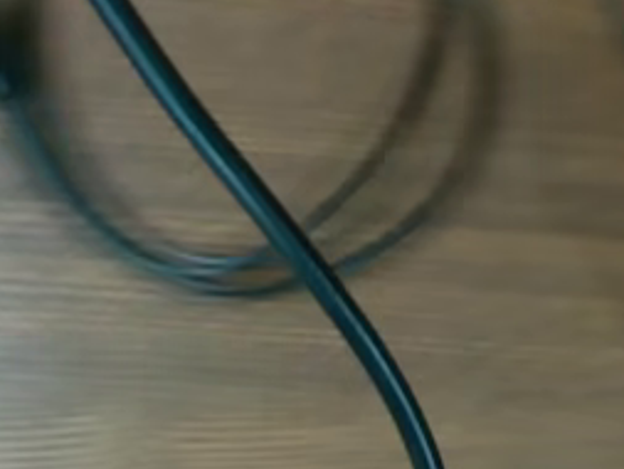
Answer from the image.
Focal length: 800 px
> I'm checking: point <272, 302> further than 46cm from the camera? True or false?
False
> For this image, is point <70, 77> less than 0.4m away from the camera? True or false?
True
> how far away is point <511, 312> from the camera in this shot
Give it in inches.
Roughly 7.9in
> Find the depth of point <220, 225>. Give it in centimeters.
Roughly 20.2cm
